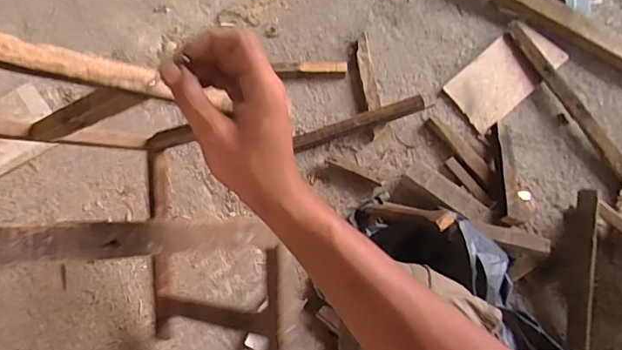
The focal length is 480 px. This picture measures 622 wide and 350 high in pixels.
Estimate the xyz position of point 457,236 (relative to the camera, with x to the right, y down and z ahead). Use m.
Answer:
(0.211, 0.089, 0.701)

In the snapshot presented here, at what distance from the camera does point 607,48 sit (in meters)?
1.021

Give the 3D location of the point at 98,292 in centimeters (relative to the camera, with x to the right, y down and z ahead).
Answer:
(-35.6, 19.8, 79.8)

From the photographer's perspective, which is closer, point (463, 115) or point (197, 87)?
point (197, 87)

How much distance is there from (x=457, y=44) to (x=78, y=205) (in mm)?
838

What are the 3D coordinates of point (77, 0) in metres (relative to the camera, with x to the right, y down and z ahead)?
(-0.517, -0.385, 1.070)

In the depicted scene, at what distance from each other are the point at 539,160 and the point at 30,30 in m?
1.069

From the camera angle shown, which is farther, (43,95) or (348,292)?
(43,95)

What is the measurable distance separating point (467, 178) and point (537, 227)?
0.501 ft

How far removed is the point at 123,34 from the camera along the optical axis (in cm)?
101.9

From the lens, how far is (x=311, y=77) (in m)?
1.024

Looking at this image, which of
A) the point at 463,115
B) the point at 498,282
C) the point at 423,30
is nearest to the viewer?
the point at 498,282

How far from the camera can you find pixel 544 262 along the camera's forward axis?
0.813 meters

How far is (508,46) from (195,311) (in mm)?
849

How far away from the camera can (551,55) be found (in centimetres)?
103.5

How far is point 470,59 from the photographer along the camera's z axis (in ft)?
3.462

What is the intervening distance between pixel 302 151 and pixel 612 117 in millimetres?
637

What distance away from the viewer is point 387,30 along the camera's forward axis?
42.99 inches

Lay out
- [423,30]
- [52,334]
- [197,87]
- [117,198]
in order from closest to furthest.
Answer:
[197,87], [52,334], [117,198], [423,30]

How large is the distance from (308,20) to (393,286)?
87.4 cm

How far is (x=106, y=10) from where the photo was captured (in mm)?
1052

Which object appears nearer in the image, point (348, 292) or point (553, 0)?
point (348, 292)

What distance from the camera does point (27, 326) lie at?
0.769 metres
